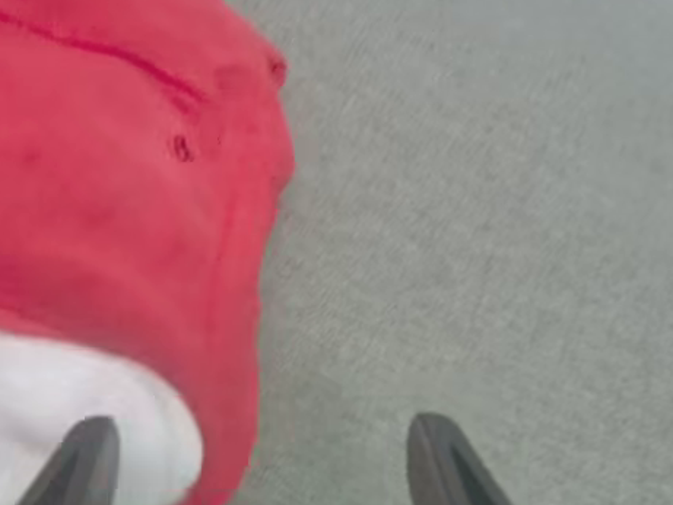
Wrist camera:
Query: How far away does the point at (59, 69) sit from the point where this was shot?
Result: approx. 138 millimetres
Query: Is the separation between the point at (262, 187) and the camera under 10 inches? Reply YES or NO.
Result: YES
